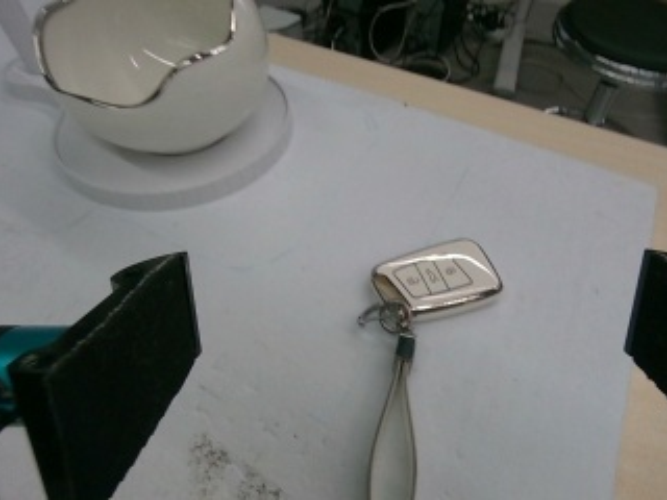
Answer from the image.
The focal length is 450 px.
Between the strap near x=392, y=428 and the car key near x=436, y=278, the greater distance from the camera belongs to the car key.
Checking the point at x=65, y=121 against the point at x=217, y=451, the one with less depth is the point at x=217, y=451.
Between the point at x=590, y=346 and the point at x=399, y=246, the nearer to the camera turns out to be the point at x=590, y=346.
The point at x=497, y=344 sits 0.231 m from the camera.
